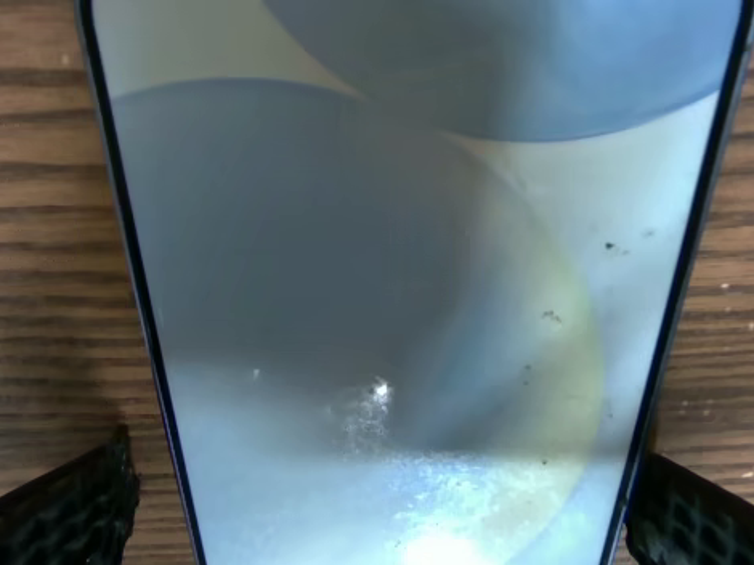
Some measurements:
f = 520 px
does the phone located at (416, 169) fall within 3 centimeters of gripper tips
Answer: nope
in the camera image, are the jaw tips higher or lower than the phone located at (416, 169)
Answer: lower
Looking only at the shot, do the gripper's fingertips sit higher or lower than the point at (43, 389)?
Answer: lower
